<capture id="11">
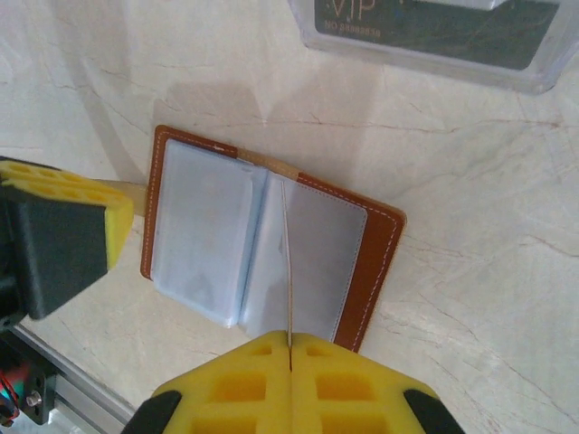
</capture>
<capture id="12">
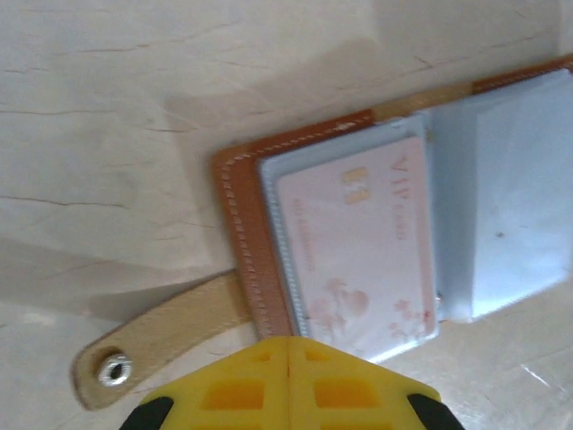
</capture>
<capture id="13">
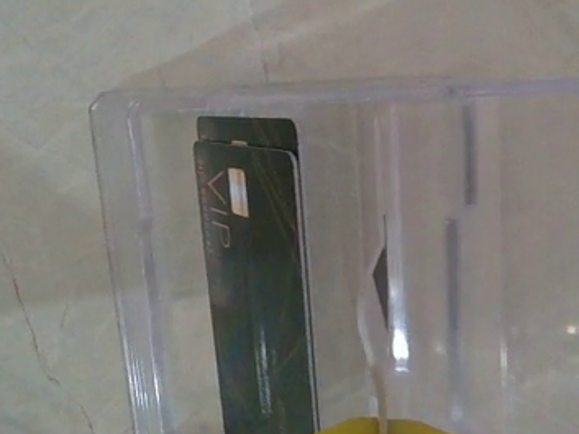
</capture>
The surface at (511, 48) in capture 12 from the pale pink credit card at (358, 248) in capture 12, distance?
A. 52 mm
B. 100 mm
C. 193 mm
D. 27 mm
B
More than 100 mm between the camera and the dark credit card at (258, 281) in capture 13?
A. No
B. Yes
B
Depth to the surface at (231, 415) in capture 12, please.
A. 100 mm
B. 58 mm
B
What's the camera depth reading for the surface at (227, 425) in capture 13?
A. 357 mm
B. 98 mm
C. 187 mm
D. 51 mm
C
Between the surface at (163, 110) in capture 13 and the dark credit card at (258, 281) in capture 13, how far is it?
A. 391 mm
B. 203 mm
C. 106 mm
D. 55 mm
D
